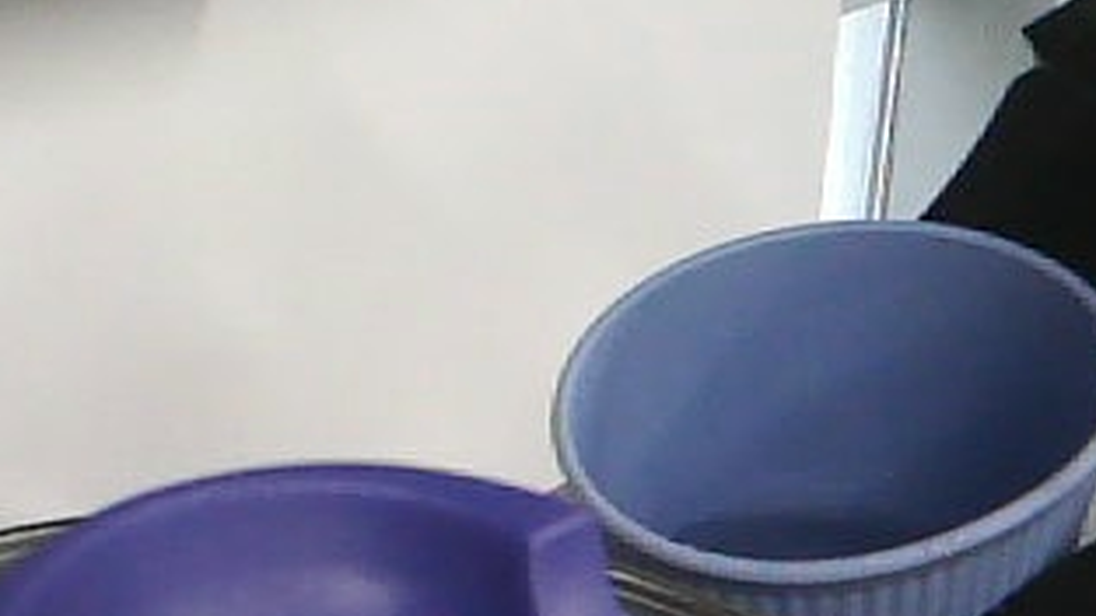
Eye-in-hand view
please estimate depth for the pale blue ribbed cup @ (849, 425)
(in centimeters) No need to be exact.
30 centimeters
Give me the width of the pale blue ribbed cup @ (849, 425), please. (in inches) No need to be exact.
3 inches
